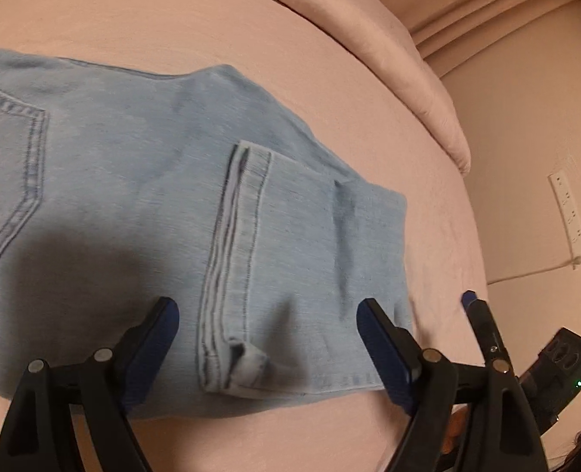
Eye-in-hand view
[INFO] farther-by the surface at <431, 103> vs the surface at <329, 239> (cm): 31.8
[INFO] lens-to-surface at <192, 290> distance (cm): 12.0
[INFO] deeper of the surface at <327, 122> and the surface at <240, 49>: surface at <327, 122>
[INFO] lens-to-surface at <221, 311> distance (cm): 12.5
